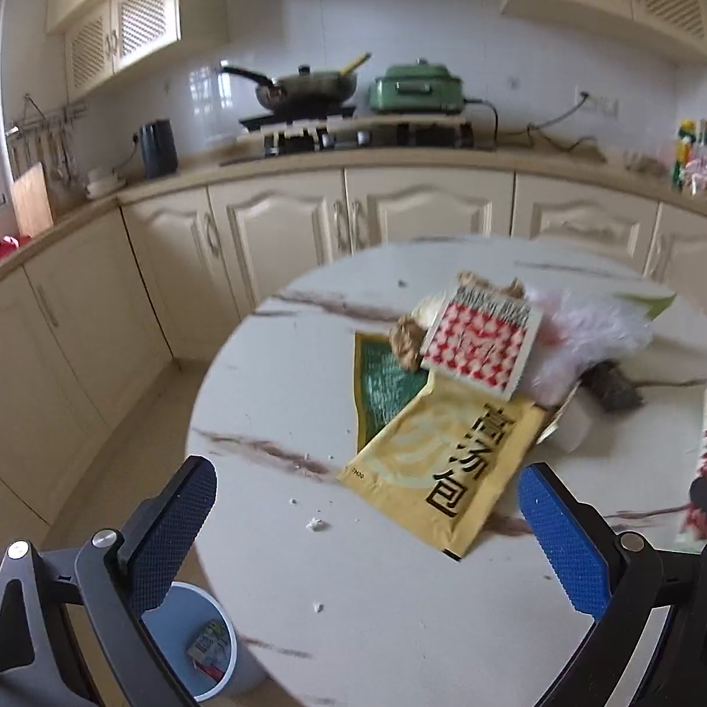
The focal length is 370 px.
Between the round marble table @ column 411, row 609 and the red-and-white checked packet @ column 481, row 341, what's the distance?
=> Around 17.1 centimeters
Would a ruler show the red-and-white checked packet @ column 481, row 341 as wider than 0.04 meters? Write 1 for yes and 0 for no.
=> 1
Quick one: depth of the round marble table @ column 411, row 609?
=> Around 13.9 centimeters
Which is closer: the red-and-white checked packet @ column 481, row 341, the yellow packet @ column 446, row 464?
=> The yellow packet
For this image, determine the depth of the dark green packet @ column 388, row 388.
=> Around 26.0 centimeters
